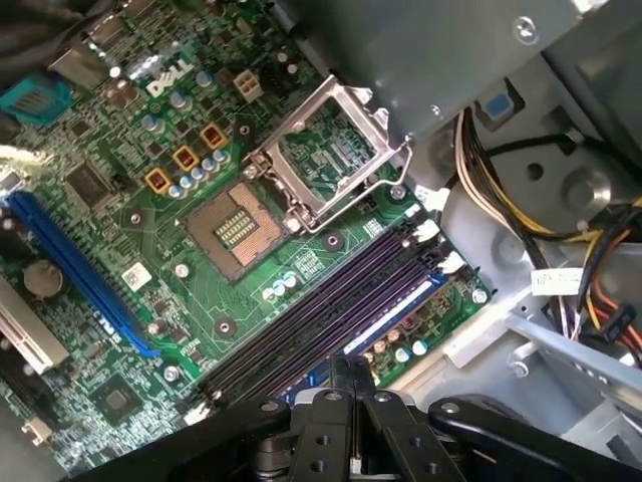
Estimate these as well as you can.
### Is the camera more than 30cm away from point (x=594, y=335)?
No

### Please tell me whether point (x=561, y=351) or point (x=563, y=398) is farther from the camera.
Point (x=563, y=398)

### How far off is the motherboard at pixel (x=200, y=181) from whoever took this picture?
21.0cm

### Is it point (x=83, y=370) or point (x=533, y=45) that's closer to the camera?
Point (x=533, y=45)

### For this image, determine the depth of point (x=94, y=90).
20.7cm

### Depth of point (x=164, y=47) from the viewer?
20.7cm

